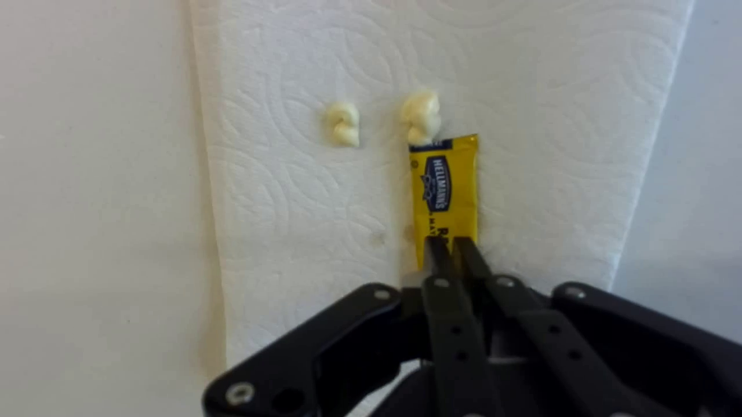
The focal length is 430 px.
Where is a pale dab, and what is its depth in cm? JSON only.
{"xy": [422, 118], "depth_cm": 17.2}
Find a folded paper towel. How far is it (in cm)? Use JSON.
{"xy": [301, 260], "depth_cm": 20.1}
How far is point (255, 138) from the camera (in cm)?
18.1
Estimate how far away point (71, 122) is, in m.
0.186
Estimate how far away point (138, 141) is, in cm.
18.7
